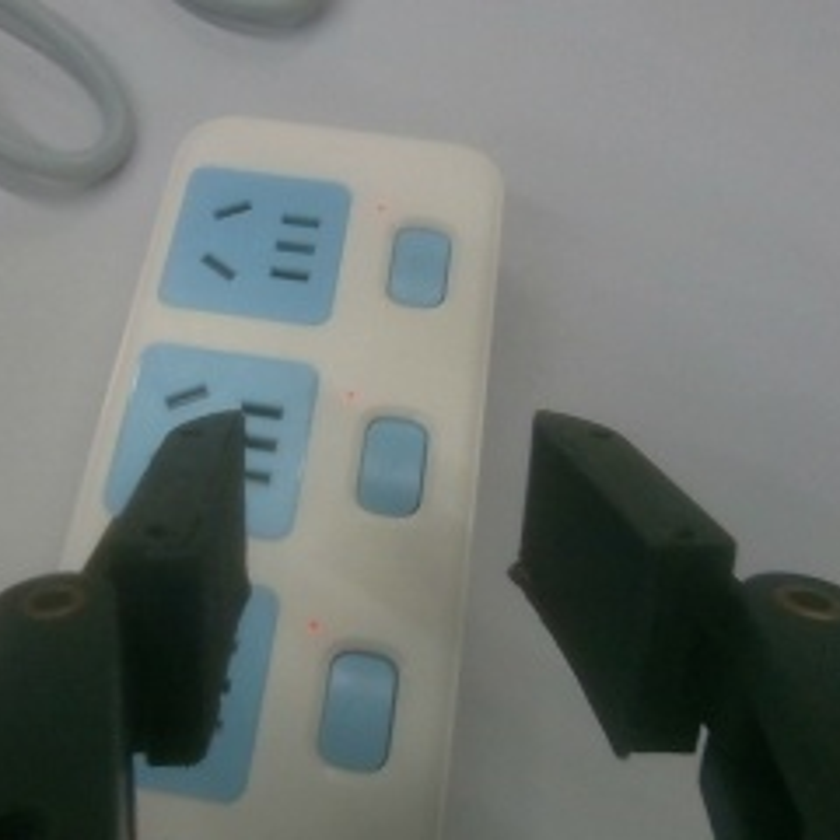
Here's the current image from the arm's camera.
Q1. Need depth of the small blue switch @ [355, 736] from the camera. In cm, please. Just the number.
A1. 12.2

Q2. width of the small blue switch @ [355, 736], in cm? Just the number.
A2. 1.1

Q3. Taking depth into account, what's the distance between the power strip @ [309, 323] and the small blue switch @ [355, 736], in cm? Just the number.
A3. 7.4

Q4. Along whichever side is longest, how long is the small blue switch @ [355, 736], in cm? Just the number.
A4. 1.7

